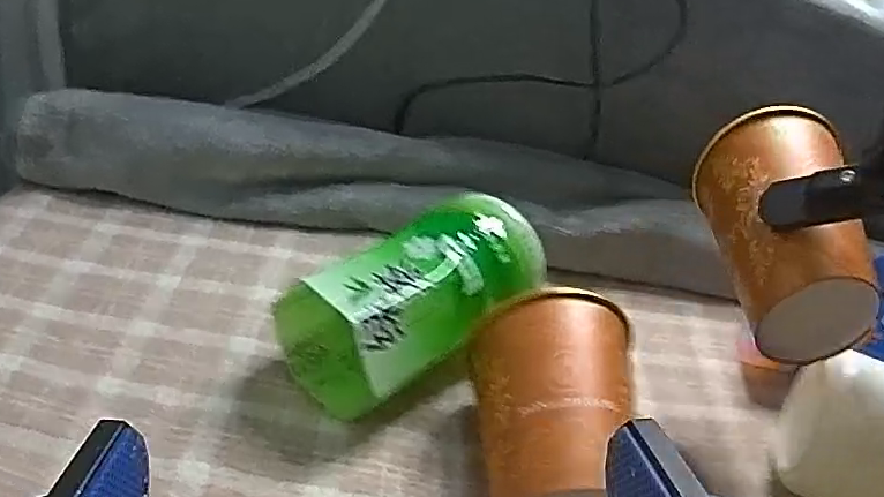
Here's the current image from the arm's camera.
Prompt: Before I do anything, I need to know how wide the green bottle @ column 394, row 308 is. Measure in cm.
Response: I'd say 5.4 cm.

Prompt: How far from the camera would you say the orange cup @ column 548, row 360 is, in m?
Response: Roughly 0.253 m.

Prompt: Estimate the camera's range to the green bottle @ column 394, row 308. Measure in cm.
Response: Looks like 27.1 cm.

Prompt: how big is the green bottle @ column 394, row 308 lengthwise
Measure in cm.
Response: I'd guess 12.5 cm.

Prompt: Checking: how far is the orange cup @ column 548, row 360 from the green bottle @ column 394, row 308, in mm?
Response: Estimated: 62 mm.

